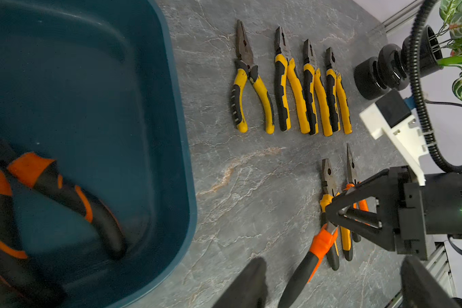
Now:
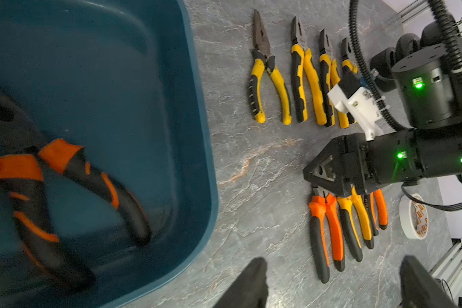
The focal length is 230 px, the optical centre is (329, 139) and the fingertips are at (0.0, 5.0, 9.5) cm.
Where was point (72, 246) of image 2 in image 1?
[41, 262]
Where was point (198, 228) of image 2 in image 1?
[177, 240]
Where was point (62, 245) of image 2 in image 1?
[30, 261]
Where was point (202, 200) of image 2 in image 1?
[181, 212]
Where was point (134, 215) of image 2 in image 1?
[109, 229]
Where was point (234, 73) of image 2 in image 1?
[217, 82]
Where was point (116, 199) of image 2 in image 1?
[90, 213]
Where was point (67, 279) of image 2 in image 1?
[35, 297]
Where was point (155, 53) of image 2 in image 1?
[133, 64]
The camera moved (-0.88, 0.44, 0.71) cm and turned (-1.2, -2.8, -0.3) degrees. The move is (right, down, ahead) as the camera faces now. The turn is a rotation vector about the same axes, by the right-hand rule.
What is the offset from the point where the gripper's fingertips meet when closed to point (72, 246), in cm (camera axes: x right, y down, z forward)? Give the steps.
In image 1: (41, 262)
Lens distortion: small
Without the rotation = (41, 262) rotated by (1.2, 2.8, 0.3) degrees = (70, 248)
Parallax in x = 70 - 72 = -2 px, too small to triangulate
Depth ≈ 17.0 cm
Right of the camera ≈ -19.1 cm
Down from the camera ≈ 7.4 cm
Offset = (right, down, depth) - fingertips = (-19.1, 7.4, 17.0) - (0.0, 5.0, 9.5) = (-19.1, 2.4, 7.5) cm
Would closing now pinch that exact spot? no
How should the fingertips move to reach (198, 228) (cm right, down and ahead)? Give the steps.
In image 1: (177, 240)
Lens distortion: small
Without the rotation = (177, 240) rotated by (1.2, 2.8, 0.3) degrees = (193, 231)
Parallax in x = 193 - 198 = -5 px, too small to triangulate
Depth ≈ 18.9 cm
Right of the camera ≈ -10.8 cm
Down from the camera ≈ 6.9 cm
Offset = (right, down, depth) - fingertips = (-10.8, 6.9, 18.9) - (0.0, 5.0, 9.5) = (-10.8, 1.9, 9.4) cm
Would closing now pinch that exact spot? no
